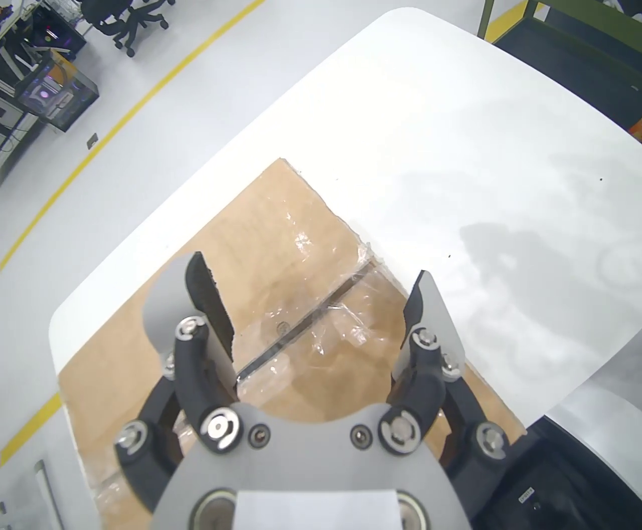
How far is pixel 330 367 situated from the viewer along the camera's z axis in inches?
5.93

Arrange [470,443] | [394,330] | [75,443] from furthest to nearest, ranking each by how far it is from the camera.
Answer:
1. [75,443]
2. [394,330]
3. [470,443]

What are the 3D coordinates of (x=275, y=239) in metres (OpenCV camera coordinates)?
(-0.028, -0.021, 0.181)

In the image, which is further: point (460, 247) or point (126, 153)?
point (126, 153)

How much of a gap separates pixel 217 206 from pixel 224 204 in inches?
0.57

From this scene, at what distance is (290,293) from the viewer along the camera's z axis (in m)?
0.166

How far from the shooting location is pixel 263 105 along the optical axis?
4.274 feet

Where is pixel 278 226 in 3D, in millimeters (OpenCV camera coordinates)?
(-26, -31, 183)

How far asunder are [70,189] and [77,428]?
2.275m

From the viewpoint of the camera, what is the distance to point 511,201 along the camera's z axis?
291mm

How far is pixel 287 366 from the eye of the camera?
15.8 centimetres

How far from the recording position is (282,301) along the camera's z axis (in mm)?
167

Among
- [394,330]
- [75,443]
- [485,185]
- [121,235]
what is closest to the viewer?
[394,330]

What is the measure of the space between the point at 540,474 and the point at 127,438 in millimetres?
800

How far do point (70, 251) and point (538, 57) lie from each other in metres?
2.652

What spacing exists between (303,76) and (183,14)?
152.4cm

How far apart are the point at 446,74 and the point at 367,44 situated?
15.7cm

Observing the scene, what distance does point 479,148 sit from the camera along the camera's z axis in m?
0.317

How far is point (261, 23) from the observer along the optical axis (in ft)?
4.838

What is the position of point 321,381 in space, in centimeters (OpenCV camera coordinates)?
(0.6, 7.2, 15.0)

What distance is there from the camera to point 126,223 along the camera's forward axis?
4.615 feet

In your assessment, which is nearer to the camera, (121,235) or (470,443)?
(470,443)

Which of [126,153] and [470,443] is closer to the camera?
[470,443]
